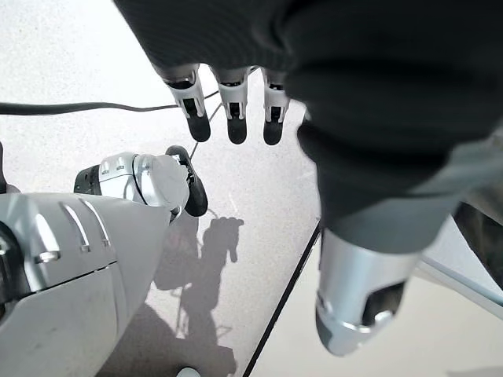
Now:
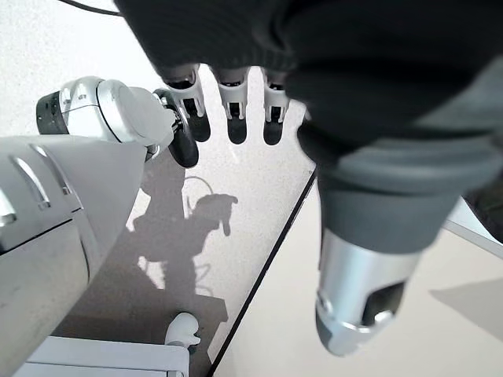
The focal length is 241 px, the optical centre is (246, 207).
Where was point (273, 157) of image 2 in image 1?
[280, 205]
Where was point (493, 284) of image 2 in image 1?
out of view
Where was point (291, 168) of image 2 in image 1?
[298, 215]
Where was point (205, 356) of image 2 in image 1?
out of view
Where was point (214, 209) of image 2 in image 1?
[221, 256]
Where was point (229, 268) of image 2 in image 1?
[236, 318]
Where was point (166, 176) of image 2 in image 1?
[176, 224]
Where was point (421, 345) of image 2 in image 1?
out of view
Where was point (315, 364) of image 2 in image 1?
out of view
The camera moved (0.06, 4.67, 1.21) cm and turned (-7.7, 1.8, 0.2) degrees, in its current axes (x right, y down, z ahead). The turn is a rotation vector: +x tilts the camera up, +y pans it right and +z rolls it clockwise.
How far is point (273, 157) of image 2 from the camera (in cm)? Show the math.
Match in image 1: (280, 205)
Lens distortion: small
Corrected for the turn = (280, 205) rotated by (7.7, -1.8, -0.2) degrees = (273, 172)
Shift in y = 172 - 157 = 15 px
Pixels from centre = 172 - 207 = -35 px
Depth = (focal length * move down - pixels from centre * move ahead) / shift = (241 * 4.67 - (-35) * 1.21) / 15 = (1125.47 - (-42.35)) / 15 = 1167.82 / 15 = 77.9 cm
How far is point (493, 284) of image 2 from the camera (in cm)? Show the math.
Match in image 1: out of view, so can't triangulate
Depth ~ 33.3 cm
